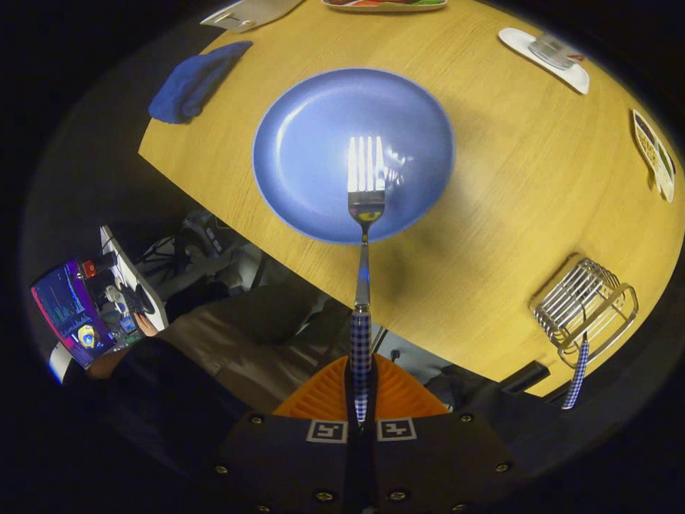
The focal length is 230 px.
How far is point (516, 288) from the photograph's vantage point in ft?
0.65

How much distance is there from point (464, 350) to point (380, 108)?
1.081 ft

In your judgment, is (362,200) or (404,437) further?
(362,200)

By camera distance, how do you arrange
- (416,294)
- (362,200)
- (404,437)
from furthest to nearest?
1. (416,294)
2. (362,200)
3. (404,437)

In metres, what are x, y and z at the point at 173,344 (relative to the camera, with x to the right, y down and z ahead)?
(-0.250, 0.139, 0.249)

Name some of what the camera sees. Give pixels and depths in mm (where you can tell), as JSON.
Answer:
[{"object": "round blue plate", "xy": [300, 143], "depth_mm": 211}, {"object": "round yellowish wooden table", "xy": [514, 214], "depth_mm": 176}, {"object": "crumpled dark blue cloth", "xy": [193, 84]}, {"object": "pale wire cutlery holder", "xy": [586, 300]}, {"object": "blue-and-white checked handle", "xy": [360, 345], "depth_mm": 118}, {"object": "small patterned card", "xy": [653, 153]}]

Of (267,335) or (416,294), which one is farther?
(267,335)

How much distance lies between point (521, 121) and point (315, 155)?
0.21 m

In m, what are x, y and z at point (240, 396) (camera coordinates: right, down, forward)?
(-0.136, 0.199, 0.226)

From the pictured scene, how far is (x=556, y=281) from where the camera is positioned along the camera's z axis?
0.566 feet

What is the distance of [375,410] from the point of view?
75 millimetres

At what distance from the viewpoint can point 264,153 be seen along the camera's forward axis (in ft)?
0.68

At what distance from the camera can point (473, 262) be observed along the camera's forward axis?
0.21 m

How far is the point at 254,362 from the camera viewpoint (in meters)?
0.29

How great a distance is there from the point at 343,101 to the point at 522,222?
0.22m

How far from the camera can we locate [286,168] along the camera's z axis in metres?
0.22

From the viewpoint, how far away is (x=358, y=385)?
0.364ft

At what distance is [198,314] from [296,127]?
34.3 centimetres
